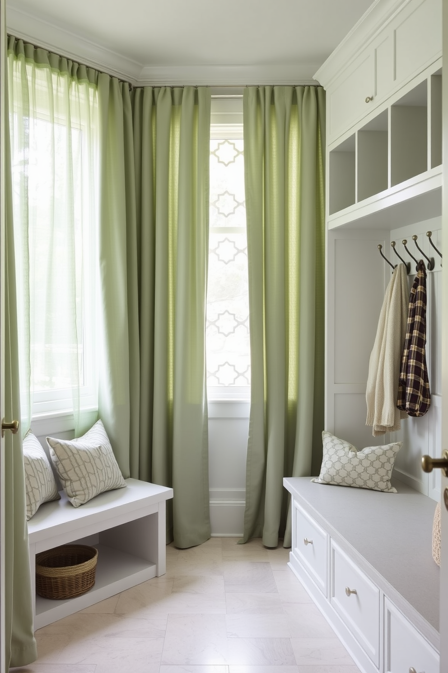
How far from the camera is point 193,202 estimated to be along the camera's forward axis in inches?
129

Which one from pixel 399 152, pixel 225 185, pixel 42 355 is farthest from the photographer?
pixel 225 185

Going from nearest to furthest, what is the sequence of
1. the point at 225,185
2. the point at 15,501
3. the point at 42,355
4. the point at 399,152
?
1. the point at 15,501
2. the point at 399,152
3. the point at 42,355
4. the point at 225,185

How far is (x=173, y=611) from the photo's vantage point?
2488mm

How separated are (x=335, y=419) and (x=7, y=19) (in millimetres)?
2586

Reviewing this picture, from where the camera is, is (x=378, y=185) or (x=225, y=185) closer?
(x=378, y=185)

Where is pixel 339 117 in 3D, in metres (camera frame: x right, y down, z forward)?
(0.60, -1.14, 2.86)

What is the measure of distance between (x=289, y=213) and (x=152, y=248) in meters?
0.85

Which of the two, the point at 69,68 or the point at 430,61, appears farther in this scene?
the point at 69,68

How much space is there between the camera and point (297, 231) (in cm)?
328

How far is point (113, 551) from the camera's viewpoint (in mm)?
3029

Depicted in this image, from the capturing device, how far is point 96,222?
306cm

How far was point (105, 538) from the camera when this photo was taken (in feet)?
10.3

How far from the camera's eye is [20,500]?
1992mm

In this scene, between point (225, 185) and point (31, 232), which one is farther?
point (225, 185)

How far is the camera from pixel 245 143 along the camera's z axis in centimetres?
325

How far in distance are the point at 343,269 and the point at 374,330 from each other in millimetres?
382

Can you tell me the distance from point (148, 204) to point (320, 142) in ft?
3.59

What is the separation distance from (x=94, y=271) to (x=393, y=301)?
5.35 feet

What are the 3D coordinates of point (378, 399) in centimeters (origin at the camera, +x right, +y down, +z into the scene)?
(77, 31, 273)

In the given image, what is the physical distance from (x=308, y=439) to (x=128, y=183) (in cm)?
182

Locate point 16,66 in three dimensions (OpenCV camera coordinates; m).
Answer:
(-1.00, -1.30, 2.64)

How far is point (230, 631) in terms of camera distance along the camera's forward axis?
7.61ft
